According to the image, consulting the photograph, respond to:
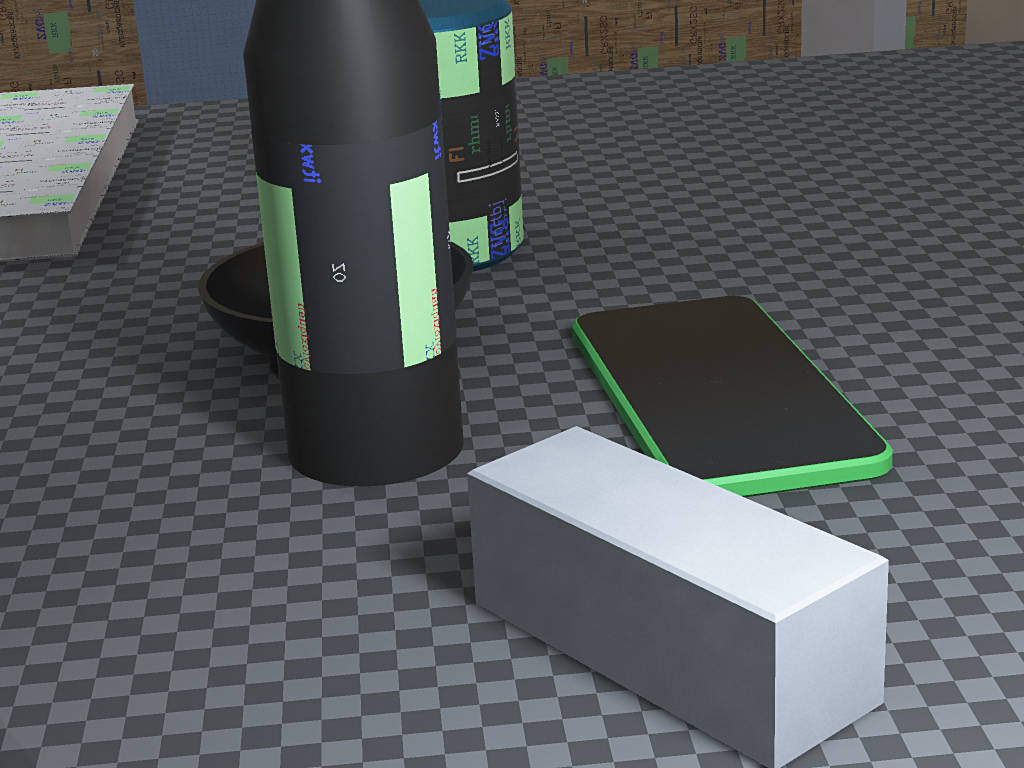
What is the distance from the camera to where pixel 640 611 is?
0.45 meters

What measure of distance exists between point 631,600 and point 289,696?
9.5 centimetres

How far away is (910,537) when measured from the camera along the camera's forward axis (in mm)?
535

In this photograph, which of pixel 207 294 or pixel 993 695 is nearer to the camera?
pixel 993 695

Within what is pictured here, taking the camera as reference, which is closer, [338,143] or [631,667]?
[631,667]

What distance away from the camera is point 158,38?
131.02 inches

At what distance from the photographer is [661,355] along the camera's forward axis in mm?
652

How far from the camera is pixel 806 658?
426 mm

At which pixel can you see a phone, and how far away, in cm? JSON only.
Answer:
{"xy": [728, 397], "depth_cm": 61.5}

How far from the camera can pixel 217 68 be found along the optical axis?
3360mm

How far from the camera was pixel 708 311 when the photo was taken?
0.69m

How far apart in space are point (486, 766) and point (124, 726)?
0.10 m

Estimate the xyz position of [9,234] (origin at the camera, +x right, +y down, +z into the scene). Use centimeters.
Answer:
(-22.7, -6.8, 81.0)

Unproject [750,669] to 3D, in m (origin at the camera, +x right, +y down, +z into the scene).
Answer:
(0.057, 0.068, 0.426)

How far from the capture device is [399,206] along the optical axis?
0.55 metres

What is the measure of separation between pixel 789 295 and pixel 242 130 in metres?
0.40

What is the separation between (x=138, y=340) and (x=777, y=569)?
358mm

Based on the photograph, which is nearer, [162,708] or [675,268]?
[162,708]
